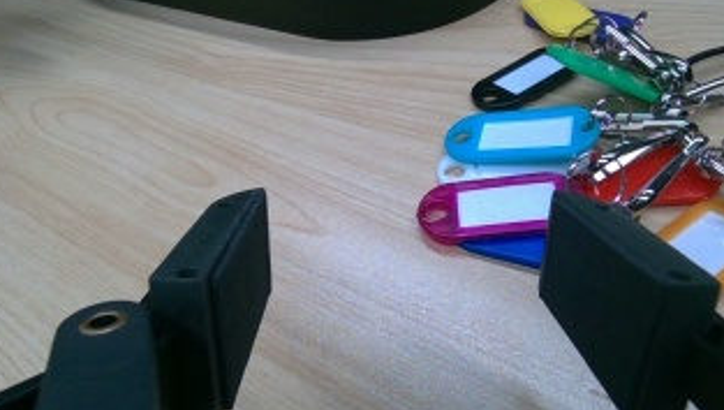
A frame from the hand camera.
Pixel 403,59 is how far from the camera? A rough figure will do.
Approx. 22 centimetres.
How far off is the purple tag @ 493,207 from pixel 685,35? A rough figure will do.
Approx. 13 centimetres.
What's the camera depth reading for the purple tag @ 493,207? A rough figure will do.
Approx. 15 centimetres.
